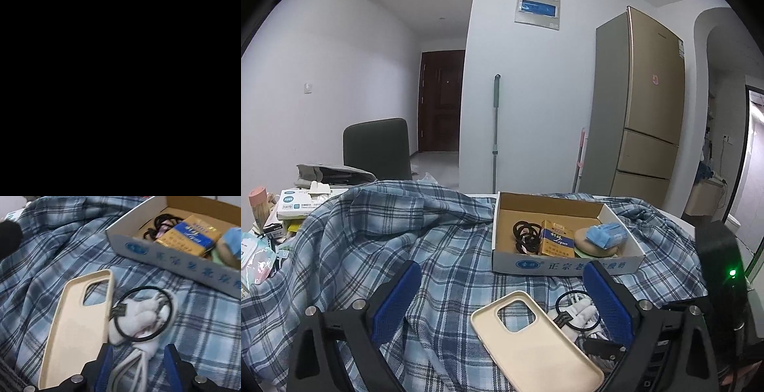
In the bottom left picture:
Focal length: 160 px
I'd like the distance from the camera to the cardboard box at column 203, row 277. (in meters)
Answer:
0.161 meters
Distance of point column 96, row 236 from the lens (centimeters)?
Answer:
29.2 centimeters
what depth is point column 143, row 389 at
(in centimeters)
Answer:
11.5 centimeters
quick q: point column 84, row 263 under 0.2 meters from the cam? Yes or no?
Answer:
no
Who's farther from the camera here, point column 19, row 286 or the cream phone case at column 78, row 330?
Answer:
point column 19, row 286
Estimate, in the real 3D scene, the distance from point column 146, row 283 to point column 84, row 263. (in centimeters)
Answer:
10.9 centimeters
